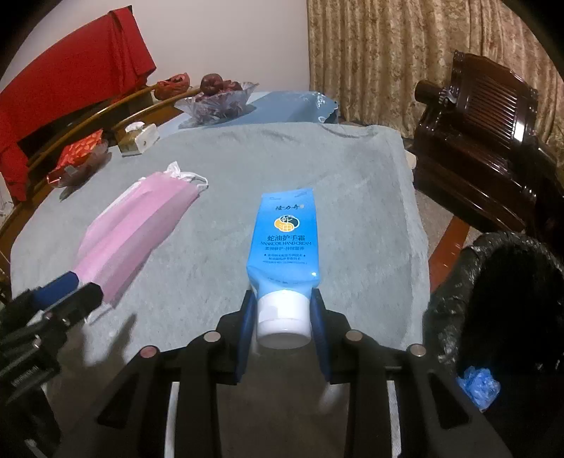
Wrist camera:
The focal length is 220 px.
From the lens, point column 375, row 112 is about 171 cm away.
Along the camera's viewing axis, point column 442, row 257 is 75 cm out.
The depth of point column 408, row 290 is 14 cm.
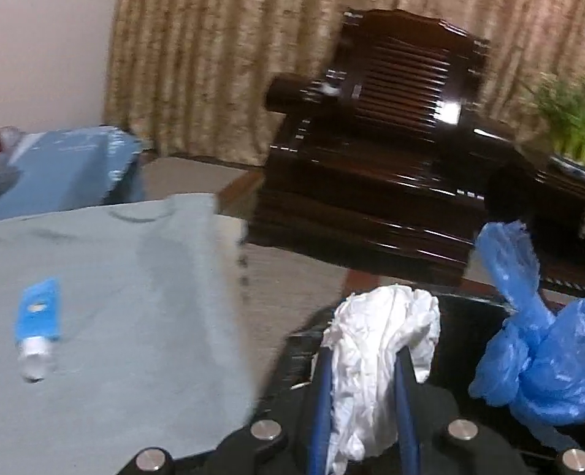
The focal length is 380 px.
From the lens, point column 508, row 361 is about 13 cm away.
Along the camera's viewing axis, point column 166, row 48 is 205 cm out.
The depth of point column 271, row 225 is 142 cm.
